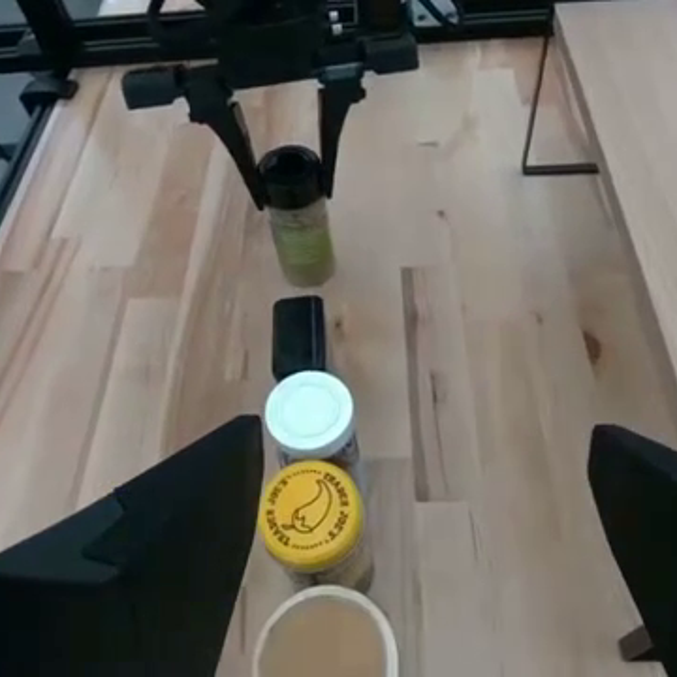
Any idea how far the jar at (288, 168) is from the lid at (309, 516), in centimetres? Leave out the unit. -> 24
Tell me how far into the scene the lid at (309, 516) sits, measured from the camera. I need it in centimetres. Leave out the unit. -> 27
Can I get the width of the jar at (288, 168), in centimetres? Leave out the unit. -> 4
What would a ruler say the jar at (288, 168) is, lengthwise, in centimetres? Leave out the unit. -> 11
Camera distance of the jar at (288, 168), in centimetres? Leave out the unit. -> 41
